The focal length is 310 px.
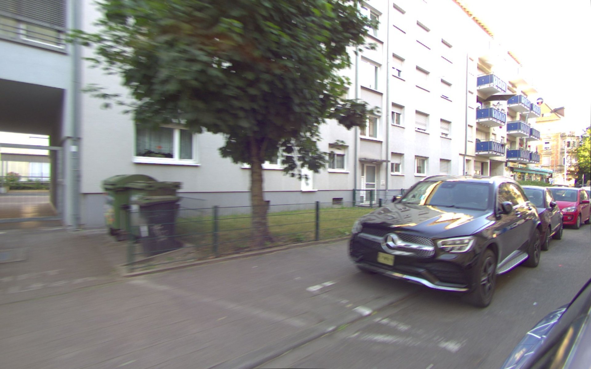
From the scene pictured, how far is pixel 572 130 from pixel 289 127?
89.0 meters

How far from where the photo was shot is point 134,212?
4.48m

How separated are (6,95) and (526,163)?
147 ft

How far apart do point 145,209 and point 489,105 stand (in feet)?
95.2

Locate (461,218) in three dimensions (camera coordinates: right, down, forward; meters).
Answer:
(2.26, 0.48, 4.07)

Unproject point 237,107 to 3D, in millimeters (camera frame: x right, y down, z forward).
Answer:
(-839, -1102, 4744)

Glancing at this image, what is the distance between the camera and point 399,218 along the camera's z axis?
4197 millimetres

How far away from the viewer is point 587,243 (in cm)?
782

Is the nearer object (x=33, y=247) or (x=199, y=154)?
(x=33, y=247)

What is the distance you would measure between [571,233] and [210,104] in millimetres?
11284

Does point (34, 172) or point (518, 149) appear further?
point (518, 149)

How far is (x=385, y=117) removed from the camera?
17211 millimetres

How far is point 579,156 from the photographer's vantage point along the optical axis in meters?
67.1

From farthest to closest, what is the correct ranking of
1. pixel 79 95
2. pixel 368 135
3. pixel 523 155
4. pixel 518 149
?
1. pixel 523 155
2. pixel 518 149
3. pixel 368 135
4. pixel 79 95

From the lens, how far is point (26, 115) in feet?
37.4

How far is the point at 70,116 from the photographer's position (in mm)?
7947

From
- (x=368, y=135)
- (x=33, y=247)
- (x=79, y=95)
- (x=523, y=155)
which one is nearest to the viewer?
(x=33, y=247)

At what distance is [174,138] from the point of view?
9857mm

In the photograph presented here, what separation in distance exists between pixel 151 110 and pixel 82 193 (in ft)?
13.9

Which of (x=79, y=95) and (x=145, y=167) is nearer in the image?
(x=79, y=95)

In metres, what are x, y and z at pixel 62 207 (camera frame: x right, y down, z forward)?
(-6.54, 0.72, 8.71)

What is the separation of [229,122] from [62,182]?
6890 mm

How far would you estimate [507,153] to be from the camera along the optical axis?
104 ft
